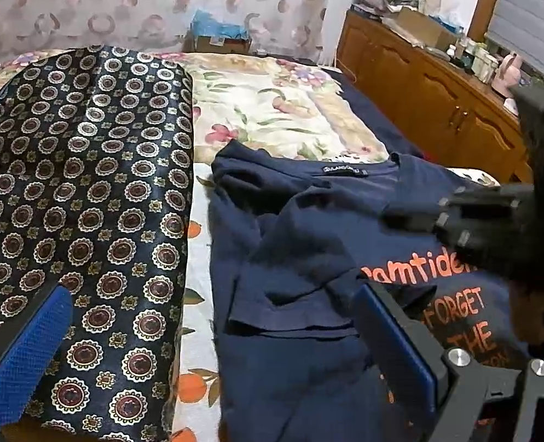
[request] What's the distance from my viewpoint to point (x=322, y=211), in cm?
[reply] 29.1
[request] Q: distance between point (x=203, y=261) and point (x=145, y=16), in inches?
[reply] 69.2
